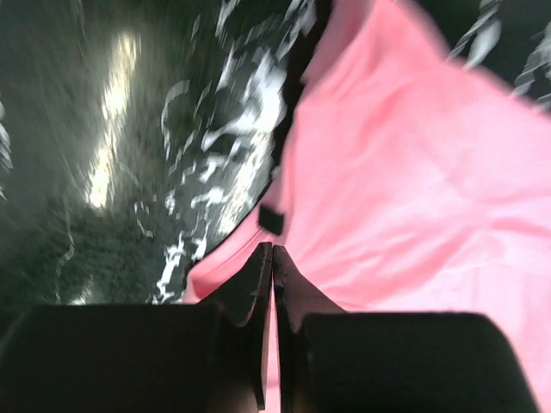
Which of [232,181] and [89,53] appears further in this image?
[232,181]

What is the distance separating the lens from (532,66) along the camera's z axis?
0.20 m

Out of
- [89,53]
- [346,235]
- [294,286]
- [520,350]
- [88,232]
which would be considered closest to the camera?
[294,286]

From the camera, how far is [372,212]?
0.747 ft

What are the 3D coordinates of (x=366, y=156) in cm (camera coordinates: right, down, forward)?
(5.6, -3.3, 20.9)

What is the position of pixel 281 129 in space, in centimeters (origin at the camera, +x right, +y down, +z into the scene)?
(0.3, -4.6, 19.1)

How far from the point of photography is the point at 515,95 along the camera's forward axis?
0.694 feet

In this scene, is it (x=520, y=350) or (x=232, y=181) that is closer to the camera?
(x=232, y=181)

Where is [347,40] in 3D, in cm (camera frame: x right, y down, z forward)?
(3.6, -8.8, 17.2)

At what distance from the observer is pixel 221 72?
171 mm

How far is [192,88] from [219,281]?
0.12 metres

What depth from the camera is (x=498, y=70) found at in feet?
0.66

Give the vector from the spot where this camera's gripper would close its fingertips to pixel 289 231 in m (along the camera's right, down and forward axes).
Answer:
(0.010, -0.006, 0.068)

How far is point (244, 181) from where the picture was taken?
0.20m

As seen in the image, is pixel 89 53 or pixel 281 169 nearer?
pixel 89 53

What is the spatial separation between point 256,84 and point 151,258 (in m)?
0.12

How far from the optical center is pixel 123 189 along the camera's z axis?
0.19 m

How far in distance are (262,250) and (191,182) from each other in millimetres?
84

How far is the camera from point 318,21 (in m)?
0.17

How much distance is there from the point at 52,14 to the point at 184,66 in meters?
0.06

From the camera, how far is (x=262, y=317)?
0.258 feet

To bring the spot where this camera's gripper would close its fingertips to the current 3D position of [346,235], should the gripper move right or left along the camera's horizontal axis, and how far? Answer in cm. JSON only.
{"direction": "right", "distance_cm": 5.0}

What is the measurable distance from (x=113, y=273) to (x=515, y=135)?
0.28 meters

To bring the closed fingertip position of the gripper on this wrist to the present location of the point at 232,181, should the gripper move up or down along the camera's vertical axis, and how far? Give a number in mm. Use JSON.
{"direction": "up", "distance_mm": 36}

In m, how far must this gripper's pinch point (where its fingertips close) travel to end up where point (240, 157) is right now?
0.07

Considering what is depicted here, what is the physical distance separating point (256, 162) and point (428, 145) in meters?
0.11

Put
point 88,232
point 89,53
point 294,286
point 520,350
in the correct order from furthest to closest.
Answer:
point 520,350 → point 88,232 → point 89,53 → point 294,286
